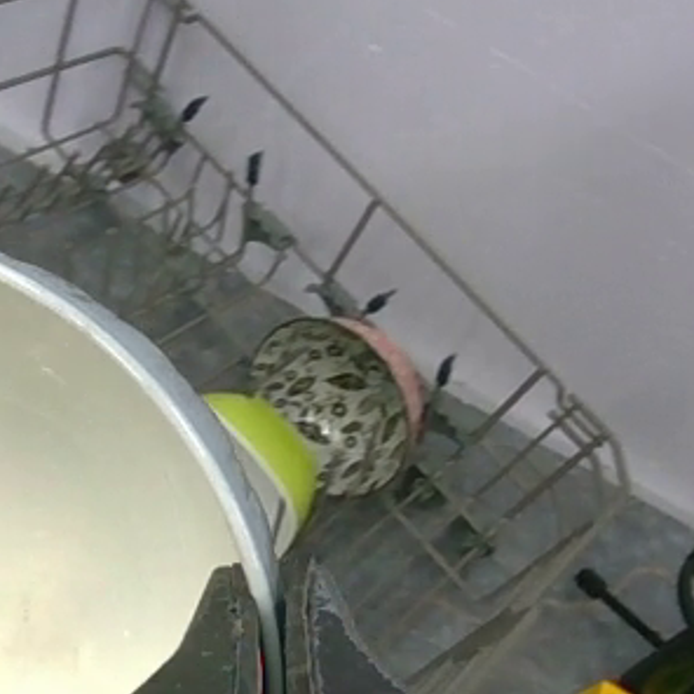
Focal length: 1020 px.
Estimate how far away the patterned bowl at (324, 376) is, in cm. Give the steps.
True size ≈ 11.8 cm
Edges: (286, 322), (391, 480)
Apparent size = √((391 - 286)² + (480 - 322)²) = 190 px
Distance = focal length · true size / apparent size = 1020 · 11.8 / 190 = 63.3 cm
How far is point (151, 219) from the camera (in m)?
0.762
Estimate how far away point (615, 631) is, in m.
0.729
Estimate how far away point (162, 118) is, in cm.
71.7
